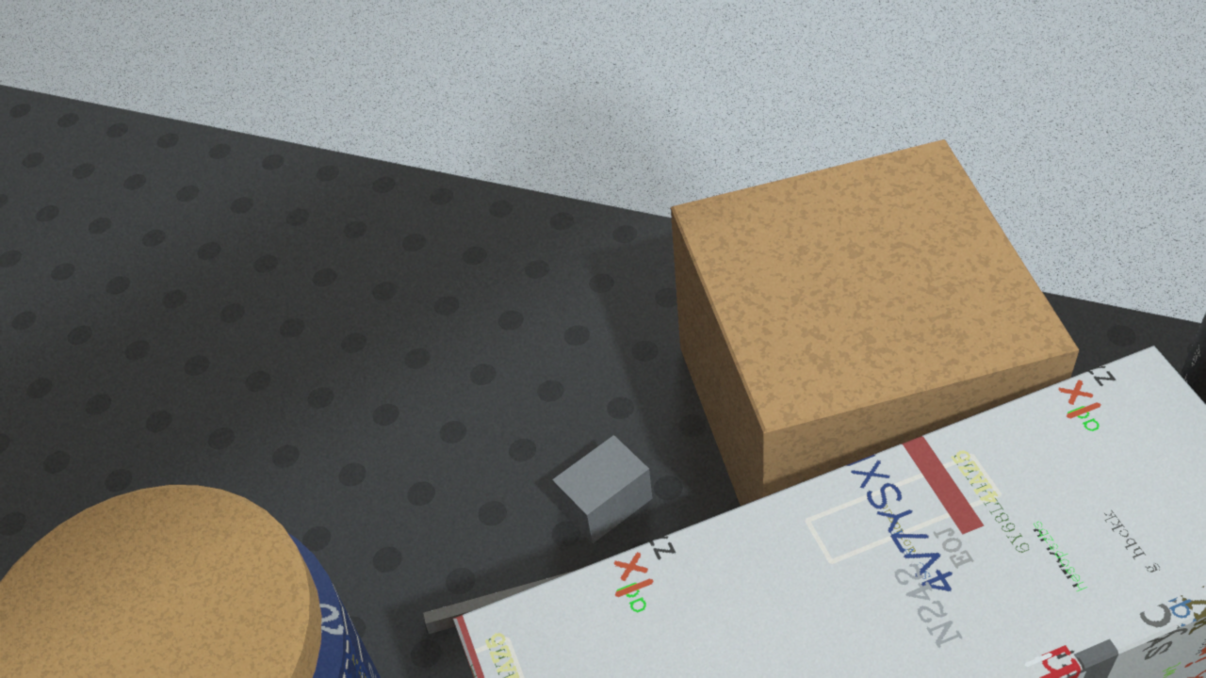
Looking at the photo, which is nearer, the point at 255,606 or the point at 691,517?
the point at 255,606

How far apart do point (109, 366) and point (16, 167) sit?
0.439 feet

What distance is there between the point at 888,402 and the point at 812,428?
2.2 centimetres

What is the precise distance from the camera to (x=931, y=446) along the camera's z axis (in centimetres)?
35.0

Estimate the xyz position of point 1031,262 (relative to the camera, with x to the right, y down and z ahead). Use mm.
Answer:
(454, -81, 1396)

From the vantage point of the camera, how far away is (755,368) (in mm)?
374

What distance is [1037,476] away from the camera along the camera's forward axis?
0.34m

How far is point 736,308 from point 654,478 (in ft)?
0.26

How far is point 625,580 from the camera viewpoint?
0.33 meters

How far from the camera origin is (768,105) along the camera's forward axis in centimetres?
158.7

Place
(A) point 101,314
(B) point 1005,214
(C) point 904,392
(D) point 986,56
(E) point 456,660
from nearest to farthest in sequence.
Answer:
(C) point 904,392, (E) point 456,660, (A) point 101,314, (B) point 1005,214, (D) point 986,56

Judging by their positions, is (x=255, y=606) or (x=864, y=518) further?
(x=864, y=518)

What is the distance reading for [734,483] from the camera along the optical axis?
43.1cm

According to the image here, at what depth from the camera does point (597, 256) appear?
507 mm

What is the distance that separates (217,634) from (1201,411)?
0.26m

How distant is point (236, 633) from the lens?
0.30 meters

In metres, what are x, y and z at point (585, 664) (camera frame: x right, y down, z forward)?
(-0.004, 0.079, 0.320)

